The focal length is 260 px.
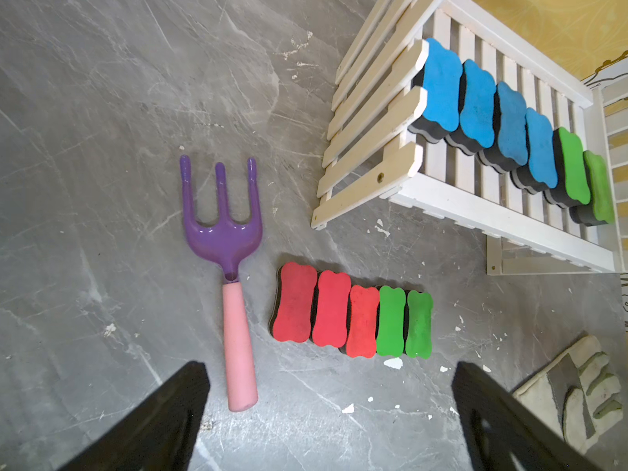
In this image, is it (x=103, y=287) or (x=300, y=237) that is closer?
(x=103, y=287)

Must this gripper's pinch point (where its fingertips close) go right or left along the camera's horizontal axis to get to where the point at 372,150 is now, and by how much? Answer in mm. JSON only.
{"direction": "right", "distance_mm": 41}

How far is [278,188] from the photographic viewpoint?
0.972 feet

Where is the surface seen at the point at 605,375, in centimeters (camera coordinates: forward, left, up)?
(43.8, -50.9, -22.8)

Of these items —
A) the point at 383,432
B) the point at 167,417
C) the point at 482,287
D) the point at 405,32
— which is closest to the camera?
the point at 167,417

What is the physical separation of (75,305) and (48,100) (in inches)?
6.61

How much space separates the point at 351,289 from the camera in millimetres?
288

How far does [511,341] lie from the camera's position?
38.5 cm

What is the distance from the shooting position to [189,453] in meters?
0.10

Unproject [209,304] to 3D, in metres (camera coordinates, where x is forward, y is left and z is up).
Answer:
(0.256, 0.098, -0.061)

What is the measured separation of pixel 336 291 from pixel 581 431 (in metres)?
0.47

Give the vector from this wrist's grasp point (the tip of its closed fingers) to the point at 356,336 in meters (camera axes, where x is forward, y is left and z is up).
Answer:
(0.184, -0.041, -0.053)

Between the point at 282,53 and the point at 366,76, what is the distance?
0.453ft

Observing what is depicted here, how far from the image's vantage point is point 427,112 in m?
0.18

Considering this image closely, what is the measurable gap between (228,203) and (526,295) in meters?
0.47

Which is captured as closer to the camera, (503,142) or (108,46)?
(503,142)

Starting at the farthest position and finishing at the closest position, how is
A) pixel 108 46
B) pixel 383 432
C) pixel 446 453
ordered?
pixel 446 453, pixel 383 432, pixel 108 46

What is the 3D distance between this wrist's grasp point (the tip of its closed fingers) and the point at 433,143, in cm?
18.4

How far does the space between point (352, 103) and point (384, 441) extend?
0.35 metres

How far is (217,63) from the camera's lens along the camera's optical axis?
0.29 m

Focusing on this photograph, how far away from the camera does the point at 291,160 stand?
0.31m

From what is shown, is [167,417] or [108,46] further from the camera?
[108,46]

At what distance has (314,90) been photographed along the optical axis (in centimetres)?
33.3

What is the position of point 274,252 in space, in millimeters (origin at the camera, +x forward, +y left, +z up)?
(285, 41, -17)

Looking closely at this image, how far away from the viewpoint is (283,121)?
310mm

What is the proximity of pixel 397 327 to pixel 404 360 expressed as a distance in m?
0.05

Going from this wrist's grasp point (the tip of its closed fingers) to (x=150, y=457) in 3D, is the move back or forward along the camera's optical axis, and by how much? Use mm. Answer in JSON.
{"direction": "back", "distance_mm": 17}
